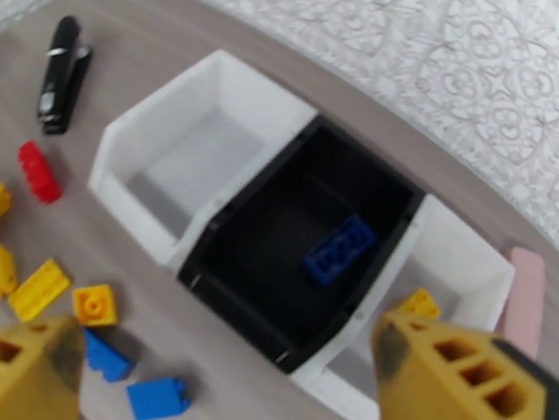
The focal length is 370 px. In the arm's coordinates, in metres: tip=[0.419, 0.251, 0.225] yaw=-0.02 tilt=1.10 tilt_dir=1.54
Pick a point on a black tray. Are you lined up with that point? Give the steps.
Black tray: pixel (253, 318)
Where the gripper would land, going straight down: (228, 370)
Gap right in the picture ≈ 0.017 m
Gap up in the picture ≈ 0.038 m
Picture right, in the arm's axes = (cos(yaw), sin(yaw)) = (cos(-0.02), sin(-0.02)) = (1.000, -0.020)
Picture up, in the arm's axes = (-sin(yaw), cos(yaw)) = (0.020, 1.000)
Move = gap right × picture right + gap up × picture up = 0.017 × (1.000, -0.020) + 0.038 × (0.020, 1.000) = (0.018, 0.038) m
Goal = tip + move = (0.419, 0.251) + (0.018, 0.038) = (0.437, 0.289) m
Length of the move = √(0.018² + 0.038²) = 0.042 m
Lined up (within 0.02 m)? 0.042 ≥ 0.02, so no
